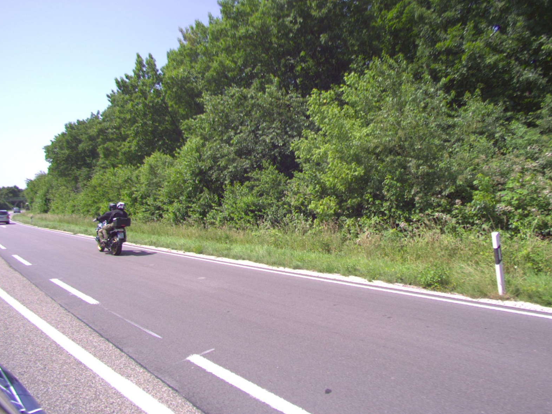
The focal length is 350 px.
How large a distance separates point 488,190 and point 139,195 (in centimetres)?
2299

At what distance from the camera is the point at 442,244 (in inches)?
376

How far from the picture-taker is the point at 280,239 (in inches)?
500

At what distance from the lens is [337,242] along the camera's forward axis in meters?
10.4

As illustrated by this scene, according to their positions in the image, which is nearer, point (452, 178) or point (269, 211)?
point (452, 178)

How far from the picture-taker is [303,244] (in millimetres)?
11050

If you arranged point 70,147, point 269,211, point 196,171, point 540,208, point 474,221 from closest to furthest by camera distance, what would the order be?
1. point 540,208
2. point 474,221
3. point 269,211
4. point 196,171
5. point 70,147

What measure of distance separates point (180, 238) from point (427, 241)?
11253 millimetres

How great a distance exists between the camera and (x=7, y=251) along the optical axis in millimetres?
13570

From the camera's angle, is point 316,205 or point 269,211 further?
point 269,211

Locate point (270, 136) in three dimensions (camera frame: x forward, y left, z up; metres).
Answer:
(18.43, 0.28, 3.60)

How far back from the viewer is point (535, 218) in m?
8.44

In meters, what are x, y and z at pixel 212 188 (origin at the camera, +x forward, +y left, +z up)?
(20.41, 3.65, 1.06)

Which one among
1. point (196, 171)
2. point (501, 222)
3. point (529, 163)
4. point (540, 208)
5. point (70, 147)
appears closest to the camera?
point (540, 208)

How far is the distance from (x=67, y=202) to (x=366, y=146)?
160 feet

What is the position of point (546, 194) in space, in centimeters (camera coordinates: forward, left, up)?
(859, -676, 30)

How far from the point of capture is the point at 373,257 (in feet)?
30.1

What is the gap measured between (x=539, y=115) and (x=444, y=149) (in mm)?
10351

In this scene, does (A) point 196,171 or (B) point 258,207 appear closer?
(B) point 258,207

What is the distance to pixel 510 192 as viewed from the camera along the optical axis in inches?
375

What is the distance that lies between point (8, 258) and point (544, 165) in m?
16.8

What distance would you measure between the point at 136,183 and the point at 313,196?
18.3 meters

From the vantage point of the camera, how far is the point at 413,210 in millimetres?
11003
